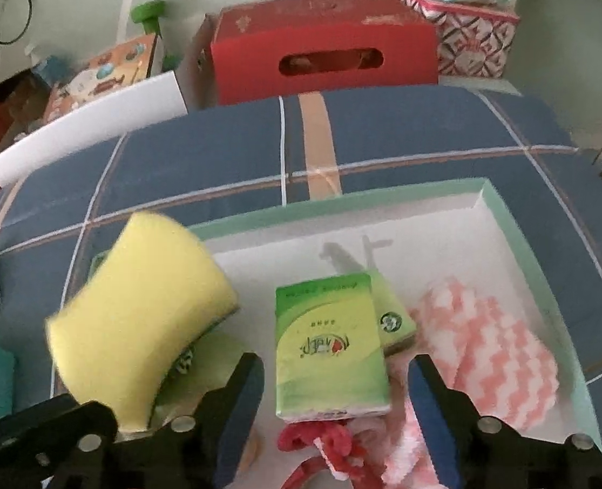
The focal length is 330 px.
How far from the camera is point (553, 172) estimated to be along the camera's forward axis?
0.248m

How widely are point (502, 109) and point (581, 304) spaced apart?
0.248m

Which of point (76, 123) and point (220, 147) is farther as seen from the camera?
point (76, 123)

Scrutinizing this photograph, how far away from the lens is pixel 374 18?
410 mm

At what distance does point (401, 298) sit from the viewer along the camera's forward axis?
0.198m

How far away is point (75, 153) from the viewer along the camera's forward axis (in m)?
0.364

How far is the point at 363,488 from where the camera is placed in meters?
0.119

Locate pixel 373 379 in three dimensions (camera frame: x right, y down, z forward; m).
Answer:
(0.029, 0.054, 0.123)

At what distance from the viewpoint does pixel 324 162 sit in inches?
10.99

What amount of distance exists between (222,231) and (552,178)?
11.51 inches

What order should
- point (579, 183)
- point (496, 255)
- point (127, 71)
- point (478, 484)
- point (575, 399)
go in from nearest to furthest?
point (478, 484) → point (575, 399) → point (496, 255) → point (579, 183) → point (127, 71)

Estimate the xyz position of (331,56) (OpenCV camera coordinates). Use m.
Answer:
(0.038, -0.270, 0.421)

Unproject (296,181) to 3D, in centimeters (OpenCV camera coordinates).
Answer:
(-0.4, -5.2, 27.0)

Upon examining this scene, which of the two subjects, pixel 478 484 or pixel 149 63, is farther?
pixel 149 63

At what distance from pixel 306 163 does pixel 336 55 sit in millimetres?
249

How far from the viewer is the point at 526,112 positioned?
310 mm

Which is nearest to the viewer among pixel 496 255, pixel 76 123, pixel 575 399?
pixel 575 399

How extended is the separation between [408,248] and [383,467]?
142 mm

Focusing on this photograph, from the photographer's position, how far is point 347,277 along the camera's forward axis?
15.5 cm

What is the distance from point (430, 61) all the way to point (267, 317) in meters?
0.452

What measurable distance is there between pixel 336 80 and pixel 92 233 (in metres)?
0.371

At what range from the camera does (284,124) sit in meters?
0.322

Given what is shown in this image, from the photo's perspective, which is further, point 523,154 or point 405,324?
point 523,154
